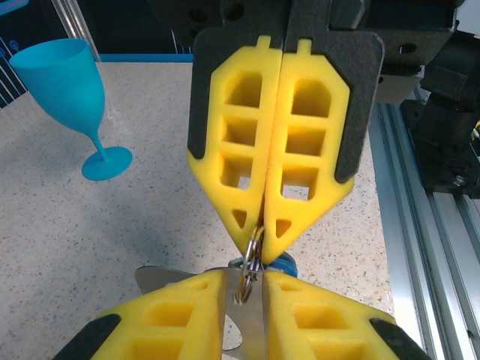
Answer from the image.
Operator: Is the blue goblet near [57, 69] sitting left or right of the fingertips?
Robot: left
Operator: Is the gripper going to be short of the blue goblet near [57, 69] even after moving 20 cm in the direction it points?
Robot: yes
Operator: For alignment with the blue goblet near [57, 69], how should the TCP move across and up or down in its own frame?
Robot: 19.3 cm to the left / 3.9 cm up
